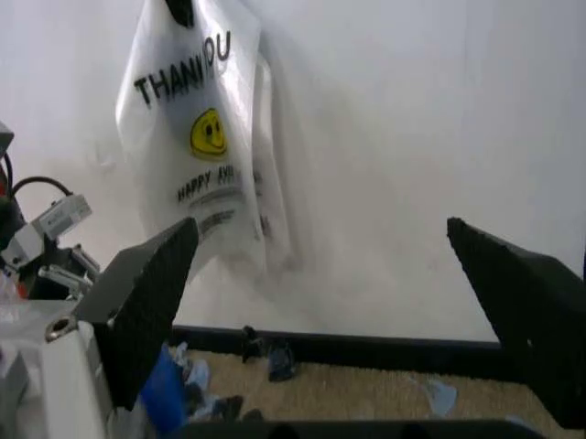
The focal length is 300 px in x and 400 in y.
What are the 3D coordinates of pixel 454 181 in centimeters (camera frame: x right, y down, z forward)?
(22.8, -4.3, 41.0)

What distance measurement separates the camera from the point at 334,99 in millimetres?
443

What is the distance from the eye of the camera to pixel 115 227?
0.739 m

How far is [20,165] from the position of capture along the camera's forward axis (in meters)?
0.831

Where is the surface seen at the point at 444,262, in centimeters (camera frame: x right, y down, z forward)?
(23.3, 4.4, 44.7)

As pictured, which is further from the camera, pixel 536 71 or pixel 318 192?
pixel 318 192

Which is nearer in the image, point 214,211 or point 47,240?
point 47,240

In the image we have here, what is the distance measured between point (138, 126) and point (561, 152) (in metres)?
0.579

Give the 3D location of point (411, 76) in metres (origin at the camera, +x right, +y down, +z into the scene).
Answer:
(0.162, -0.147, 0.395)

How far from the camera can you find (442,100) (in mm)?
389

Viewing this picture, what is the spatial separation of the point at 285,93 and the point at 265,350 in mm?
390

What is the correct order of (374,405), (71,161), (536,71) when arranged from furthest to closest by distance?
(71,161) → (374,405) → (536,71)

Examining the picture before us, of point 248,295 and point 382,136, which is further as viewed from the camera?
point 248,295

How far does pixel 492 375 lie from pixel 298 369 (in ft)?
1.073

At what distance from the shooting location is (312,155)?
0.480m

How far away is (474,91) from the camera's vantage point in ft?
1.223

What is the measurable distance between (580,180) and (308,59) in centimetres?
36.6

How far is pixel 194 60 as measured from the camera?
0.500 meters

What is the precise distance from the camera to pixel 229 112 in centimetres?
41.0

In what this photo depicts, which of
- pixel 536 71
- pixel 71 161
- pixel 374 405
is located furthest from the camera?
pixel 71 161

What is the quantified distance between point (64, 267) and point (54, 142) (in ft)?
1.687

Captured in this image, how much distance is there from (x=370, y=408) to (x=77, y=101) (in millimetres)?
773

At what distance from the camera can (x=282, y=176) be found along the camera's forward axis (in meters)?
0.509
